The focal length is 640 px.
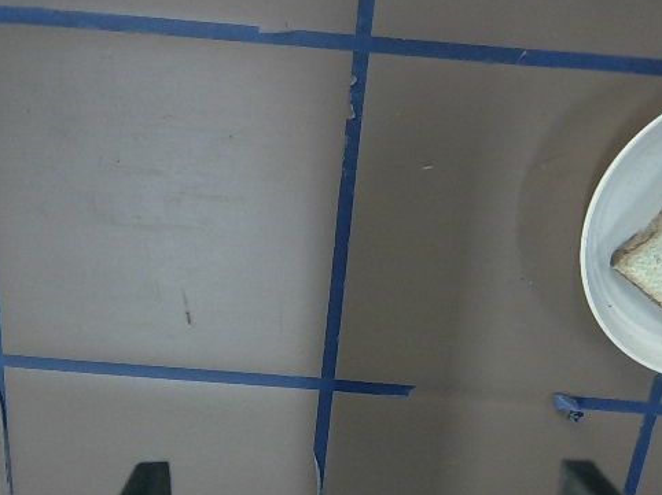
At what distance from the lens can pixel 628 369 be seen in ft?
1.52

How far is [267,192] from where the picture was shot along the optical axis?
1.383 feet

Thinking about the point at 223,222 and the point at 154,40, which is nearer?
the point at 154,40

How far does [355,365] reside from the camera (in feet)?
1.51

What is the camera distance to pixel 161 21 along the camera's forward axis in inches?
15.29

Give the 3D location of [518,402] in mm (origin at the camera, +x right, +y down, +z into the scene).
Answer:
(137, 114, 471)

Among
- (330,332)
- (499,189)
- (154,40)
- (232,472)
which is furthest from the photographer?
(232,472)

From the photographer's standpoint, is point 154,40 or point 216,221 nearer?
point 154,40

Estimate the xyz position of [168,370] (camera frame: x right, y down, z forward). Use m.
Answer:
(-0.118, 0.090, 0.458)

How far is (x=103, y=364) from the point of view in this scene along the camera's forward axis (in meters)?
0.46

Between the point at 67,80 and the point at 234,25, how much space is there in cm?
11.1

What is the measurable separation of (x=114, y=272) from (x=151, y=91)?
4.98 inches

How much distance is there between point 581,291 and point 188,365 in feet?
0.92

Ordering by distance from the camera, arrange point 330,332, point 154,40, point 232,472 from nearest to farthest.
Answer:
point 154,40 → point 330,332 → point 232,472

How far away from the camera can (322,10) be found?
389mm

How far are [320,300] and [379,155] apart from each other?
109 millimetres

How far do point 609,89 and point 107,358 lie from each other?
1.259ft

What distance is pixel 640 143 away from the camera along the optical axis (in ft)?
1.29

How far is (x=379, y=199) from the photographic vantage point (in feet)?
1.39

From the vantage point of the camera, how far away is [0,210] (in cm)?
42.1

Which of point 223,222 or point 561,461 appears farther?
point 561,461

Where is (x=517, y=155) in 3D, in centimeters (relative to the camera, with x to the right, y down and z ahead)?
(12.1, -6.0, 41.8)

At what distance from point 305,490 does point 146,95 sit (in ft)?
1.03
